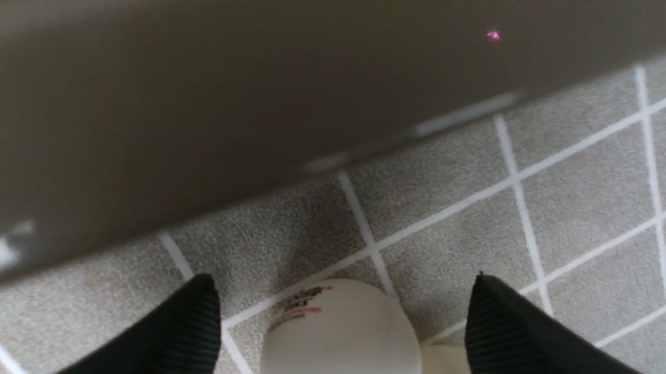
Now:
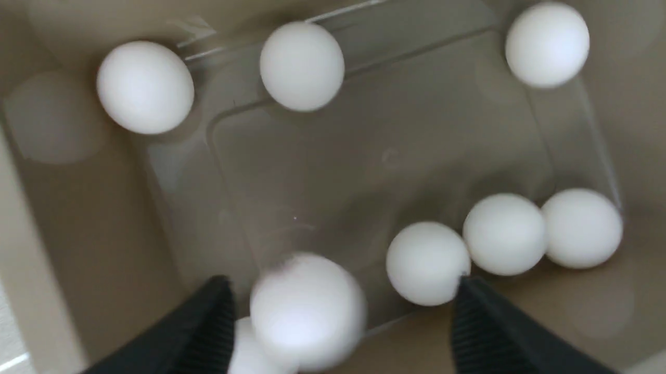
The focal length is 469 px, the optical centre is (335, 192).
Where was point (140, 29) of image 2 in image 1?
out of view
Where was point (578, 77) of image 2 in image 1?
out of view
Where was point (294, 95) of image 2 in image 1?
out of view
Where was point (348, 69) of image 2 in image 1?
out of view
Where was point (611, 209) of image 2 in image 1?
out of view
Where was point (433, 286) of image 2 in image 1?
out of view
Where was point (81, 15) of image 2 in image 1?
out of view
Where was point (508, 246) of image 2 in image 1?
out of view
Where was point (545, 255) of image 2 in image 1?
out of view
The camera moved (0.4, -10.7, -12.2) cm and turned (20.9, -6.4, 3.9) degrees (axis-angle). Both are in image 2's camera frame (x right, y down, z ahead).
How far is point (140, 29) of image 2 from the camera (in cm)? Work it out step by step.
In image 1: out of view, so can't triangulate
Depth ≈ 21.0 cm
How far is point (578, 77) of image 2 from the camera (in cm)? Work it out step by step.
In image 1: out of view, so can't triangulate
Depth ≈ 27.7 cm
